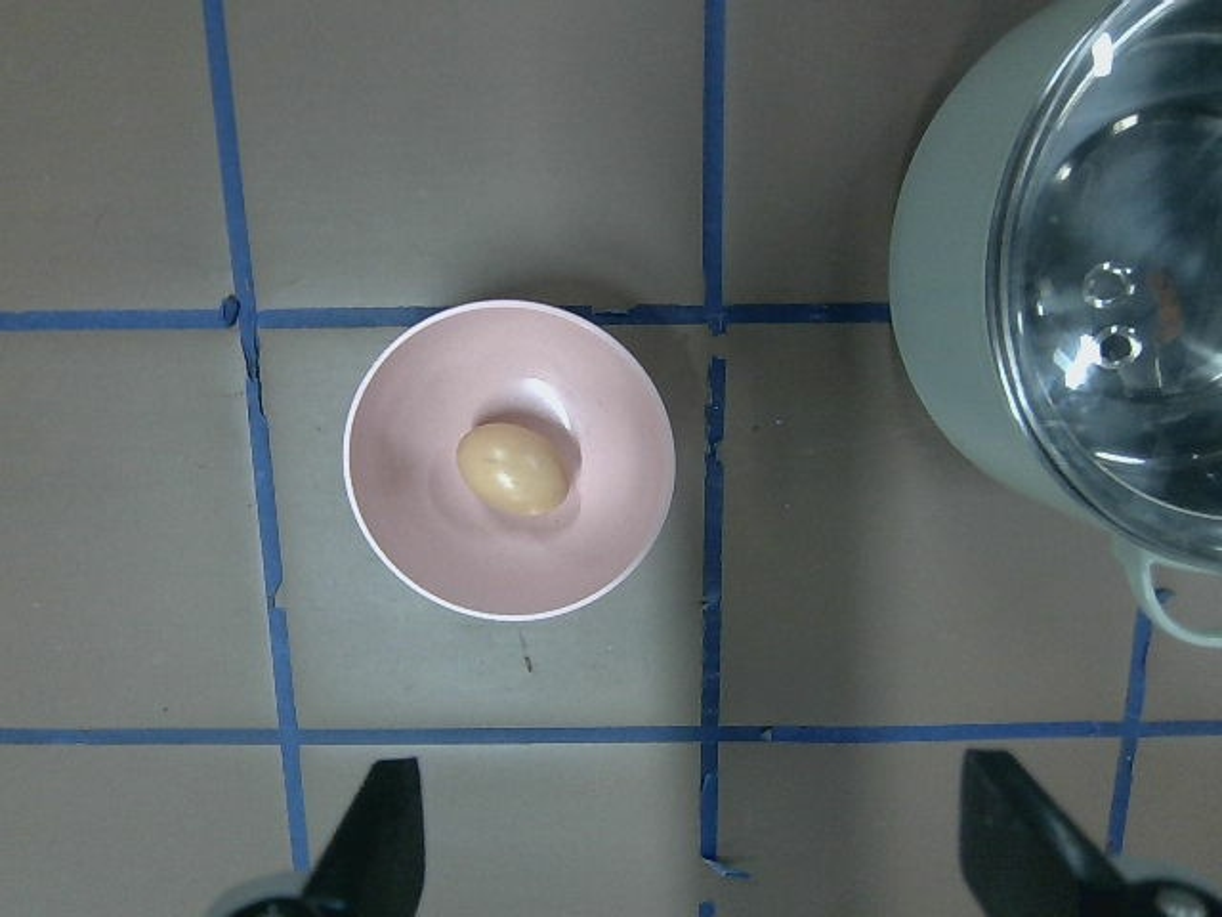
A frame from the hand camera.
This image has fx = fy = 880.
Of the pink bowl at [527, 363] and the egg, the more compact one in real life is the egg.
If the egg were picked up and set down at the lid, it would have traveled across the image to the right.
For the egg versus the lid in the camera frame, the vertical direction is down.
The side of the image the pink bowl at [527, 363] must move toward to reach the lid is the right.
